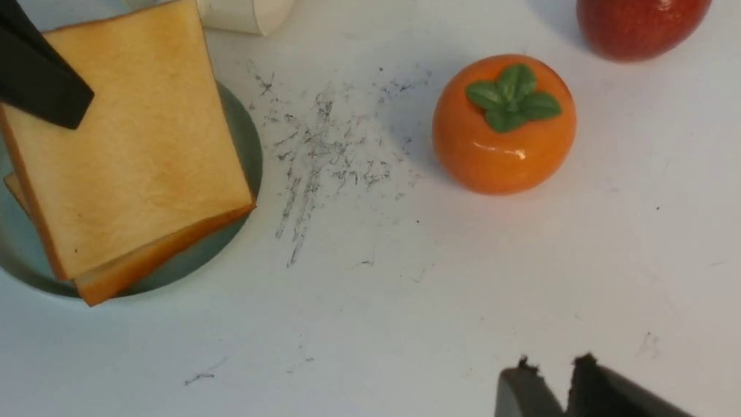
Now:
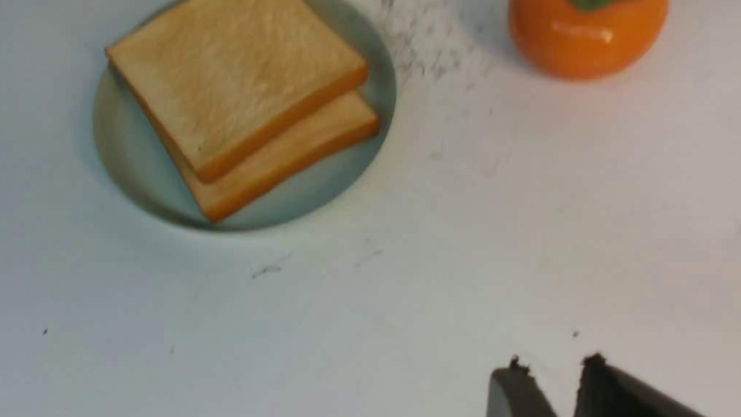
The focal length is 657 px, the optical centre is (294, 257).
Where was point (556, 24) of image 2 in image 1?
[475, 141]
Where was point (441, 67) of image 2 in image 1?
[373, 177]
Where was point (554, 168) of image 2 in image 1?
[477, 273]
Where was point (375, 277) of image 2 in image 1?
[308, 377]
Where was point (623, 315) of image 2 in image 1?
out of view
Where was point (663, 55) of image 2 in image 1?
[573, 172]
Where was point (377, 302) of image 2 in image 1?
[308, 403]
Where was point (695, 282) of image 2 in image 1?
hidden
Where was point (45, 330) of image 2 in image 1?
out of view
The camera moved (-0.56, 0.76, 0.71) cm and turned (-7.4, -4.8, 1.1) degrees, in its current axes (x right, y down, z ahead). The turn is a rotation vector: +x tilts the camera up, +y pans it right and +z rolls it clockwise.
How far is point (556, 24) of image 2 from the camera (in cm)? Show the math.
In image 1: (475, 141)
Lens distortion: small
With the camera's turn undone = (475, 141) rotated by (7.4, 4.8, -1.1) degrees = (540, 42)
Shift in y = 42 - 24 = 18 px
Pixels from centre = 42 - 257 = -215 px
Depth = (focal length * move down - pixels from centre * move ahead) / shift = (657 * 0.76 - (-215) * 0.71) / 18 = (499.32 - (-152.65)) / 18 = 651.97 / 18 = 36.2 cm
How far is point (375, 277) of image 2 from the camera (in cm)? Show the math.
In image 1: (308, 377)
Lens distortion: small
With the camera's turn undone = (308, 377) rotated by (7.4, 4.8, -1.1) degrees = (364, 290)
Shift in y = 290 - 277 = 13 px
Pixels from centre = 290 - 257 = 33 px
Depth = (focal length * move down - pixels from centre * move ahead) / shift = (657 * 0.76 - 33 * 0.71) / 13 = (499.32 - 23.43) / 13 = 475.89 / 13 = 36.6 cm
